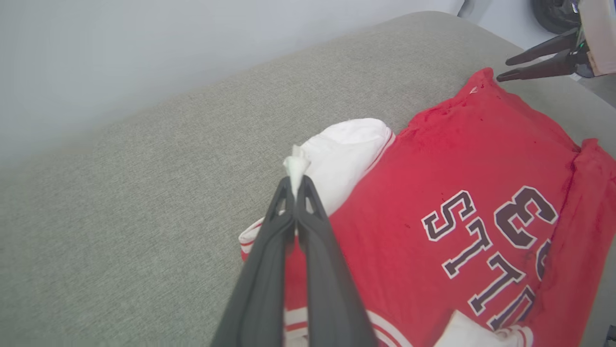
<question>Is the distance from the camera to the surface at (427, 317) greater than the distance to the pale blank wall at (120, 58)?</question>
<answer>no</answer>
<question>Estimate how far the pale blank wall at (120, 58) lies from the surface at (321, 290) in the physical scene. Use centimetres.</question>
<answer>48.6 cm</answer>
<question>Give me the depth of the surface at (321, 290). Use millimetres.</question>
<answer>60 mm</answer>
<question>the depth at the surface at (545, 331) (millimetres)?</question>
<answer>172 mm</answer>
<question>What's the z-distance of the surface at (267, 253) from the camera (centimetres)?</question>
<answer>6.9 cm</answer>
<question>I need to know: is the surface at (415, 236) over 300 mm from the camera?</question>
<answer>no</answer>
